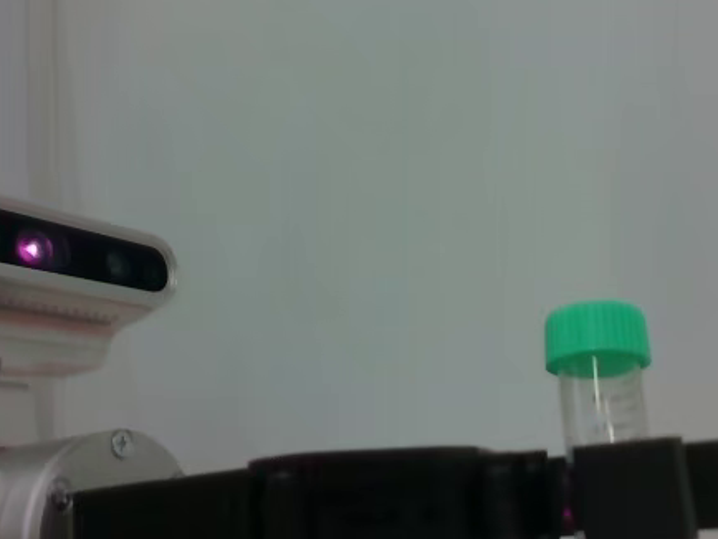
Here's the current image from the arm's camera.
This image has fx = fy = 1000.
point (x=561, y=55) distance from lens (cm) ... 59
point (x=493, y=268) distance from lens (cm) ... 61
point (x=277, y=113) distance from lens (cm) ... 73
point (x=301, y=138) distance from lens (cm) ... 71
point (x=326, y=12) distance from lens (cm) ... 71
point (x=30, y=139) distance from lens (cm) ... 88
